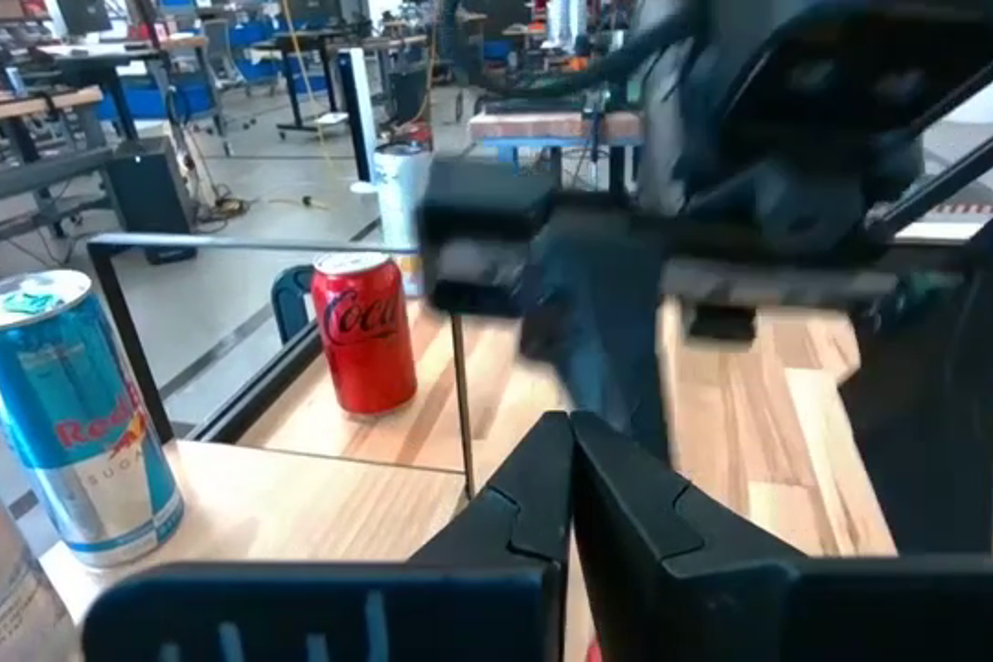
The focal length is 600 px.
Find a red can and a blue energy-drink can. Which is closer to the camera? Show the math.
Red can: pixel (359, 302), depth ≈ 41.6 cm
Blue energy-drink can: pixel (28, 330), depth ≈ 23.3 cm
Depths: 23.3 < 41.6
Closer: blue energy-drink can
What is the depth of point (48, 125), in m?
3.288
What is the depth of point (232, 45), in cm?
494.9
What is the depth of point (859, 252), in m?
0.146
